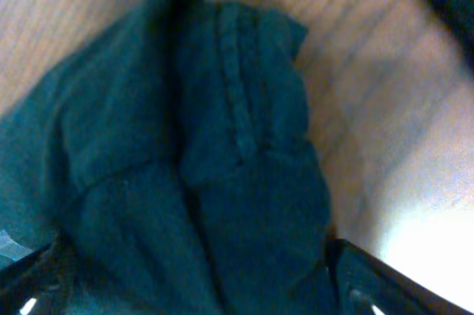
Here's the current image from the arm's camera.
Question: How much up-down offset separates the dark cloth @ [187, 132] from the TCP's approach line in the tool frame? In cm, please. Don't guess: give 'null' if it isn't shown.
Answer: up 4.5

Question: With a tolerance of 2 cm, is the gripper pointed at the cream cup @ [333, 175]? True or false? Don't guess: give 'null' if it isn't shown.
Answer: null

